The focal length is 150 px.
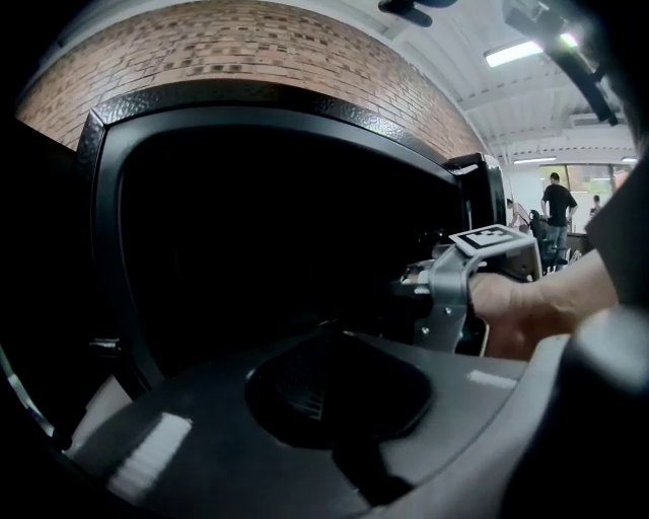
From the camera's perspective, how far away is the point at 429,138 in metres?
0.682

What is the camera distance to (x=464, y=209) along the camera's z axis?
16.8 cm
